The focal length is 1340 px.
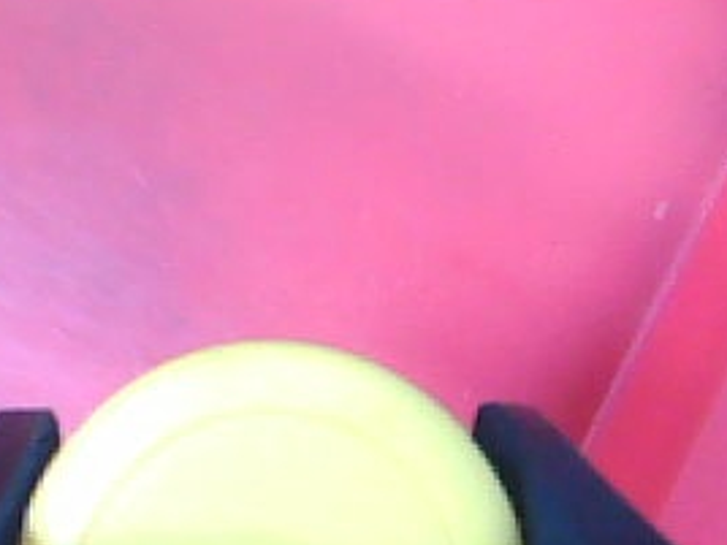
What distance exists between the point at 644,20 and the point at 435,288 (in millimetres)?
67

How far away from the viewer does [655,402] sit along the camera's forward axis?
0.23 metres

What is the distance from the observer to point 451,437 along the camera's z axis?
10.4 centimetres

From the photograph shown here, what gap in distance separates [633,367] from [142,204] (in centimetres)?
9.4

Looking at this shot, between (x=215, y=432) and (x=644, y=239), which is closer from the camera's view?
(x=215, y=432)

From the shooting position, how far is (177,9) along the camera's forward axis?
25.9 cm

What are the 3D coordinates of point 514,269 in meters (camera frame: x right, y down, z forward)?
(0.028, -0.001, 0.249)

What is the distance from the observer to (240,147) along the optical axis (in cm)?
25.3

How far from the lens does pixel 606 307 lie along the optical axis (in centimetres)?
24.8

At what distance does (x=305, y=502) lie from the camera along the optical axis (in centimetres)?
9.9

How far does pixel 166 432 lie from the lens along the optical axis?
0.10 m

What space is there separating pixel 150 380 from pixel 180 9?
0.548ft

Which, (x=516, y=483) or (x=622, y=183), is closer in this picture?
(x=516, y=483)

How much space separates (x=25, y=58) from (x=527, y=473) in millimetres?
180

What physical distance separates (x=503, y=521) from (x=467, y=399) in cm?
14.2

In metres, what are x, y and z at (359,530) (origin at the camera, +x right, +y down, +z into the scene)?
(0.000, 0.019, 0.099)

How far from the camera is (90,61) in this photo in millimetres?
257

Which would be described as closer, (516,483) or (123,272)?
(516,483)

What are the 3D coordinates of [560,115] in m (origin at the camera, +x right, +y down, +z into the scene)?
(0.037, -0.030, 0.255)

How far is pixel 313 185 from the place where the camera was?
25.2cm

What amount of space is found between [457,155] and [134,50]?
6.6 cm
